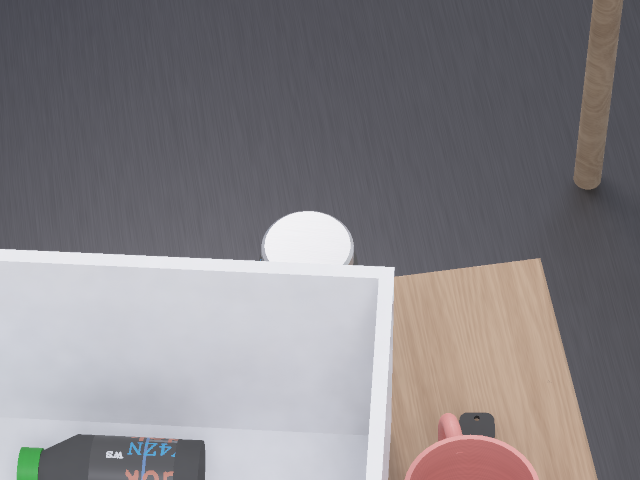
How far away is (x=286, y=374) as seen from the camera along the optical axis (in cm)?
152.6

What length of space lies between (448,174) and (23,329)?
1088 millimetres

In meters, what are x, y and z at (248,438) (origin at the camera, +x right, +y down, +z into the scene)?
(-0.045, 0.126, 1.574)

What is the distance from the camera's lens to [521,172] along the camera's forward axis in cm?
254.2

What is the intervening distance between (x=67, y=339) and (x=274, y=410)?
142mm

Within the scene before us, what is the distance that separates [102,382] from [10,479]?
86 mm

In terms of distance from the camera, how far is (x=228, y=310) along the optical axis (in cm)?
147.7

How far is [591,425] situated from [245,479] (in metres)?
0.85

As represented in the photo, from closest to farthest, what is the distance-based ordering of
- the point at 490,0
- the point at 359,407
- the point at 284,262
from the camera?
the point at 284,262 → the point at 359,407 → the point at 490,0

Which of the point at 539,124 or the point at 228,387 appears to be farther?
the point at 539,124

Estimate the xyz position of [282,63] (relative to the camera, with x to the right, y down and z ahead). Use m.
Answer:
(-0.040, -0.188, 2.638)

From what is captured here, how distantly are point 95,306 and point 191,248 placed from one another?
1004mm

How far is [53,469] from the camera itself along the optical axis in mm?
1512

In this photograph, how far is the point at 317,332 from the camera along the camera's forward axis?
1489 millimetres

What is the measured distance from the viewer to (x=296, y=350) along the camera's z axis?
1505 millimetres

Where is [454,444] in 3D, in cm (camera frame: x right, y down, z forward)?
(8.0, 12.1, 146.9)

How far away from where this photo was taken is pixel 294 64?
2636 millimetres

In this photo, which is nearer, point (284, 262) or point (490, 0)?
point (284, 262)

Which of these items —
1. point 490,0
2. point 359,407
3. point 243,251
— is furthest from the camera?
point 490,0

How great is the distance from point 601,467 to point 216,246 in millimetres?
453

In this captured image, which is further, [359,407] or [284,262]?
[359,407]

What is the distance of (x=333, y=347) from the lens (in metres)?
1.50

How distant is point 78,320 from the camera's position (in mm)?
1496
